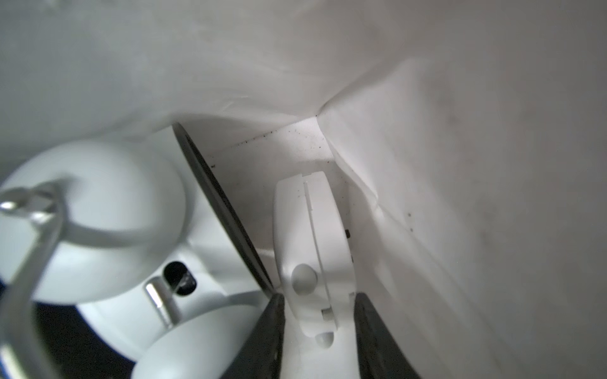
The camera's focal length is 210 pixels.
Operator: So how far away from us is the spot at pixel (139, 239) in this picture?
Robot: It's 7 centimetres away.
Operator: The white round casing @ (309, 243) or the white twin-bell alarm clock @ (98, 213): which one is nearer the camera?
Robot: Should be the white twin-bell alarm clock.
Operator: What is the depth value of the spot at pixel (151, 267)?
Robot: Around 8 centimetres.
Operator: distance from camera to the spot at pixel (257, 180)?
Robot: Somewhere near 24 centimetres.
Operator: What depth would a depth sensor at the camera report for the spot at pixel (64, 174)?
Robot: Close to 6 centimetres.
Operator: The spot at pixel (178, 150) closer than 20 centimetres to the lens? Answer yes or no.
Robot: Yes
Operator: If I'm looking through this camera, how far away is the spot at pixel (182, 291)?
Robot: Roughly 10 centimetres from the viewpoint.
